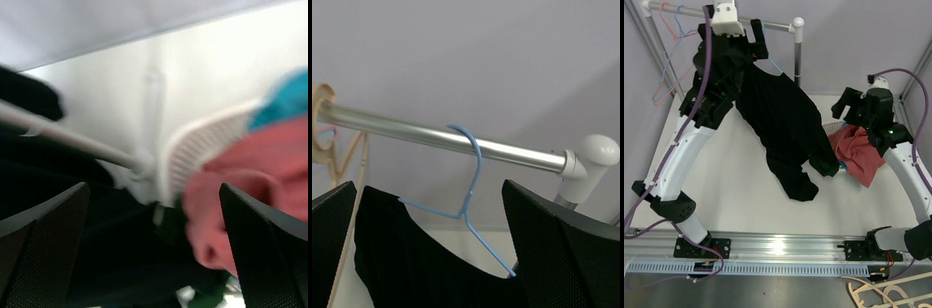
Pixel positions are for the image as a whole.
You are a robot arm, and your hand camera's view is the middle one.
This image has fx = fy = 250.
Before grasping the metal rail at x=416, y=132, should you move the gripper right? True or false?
false
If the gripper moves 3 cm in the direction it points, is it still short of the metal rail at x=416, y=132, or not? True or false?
true
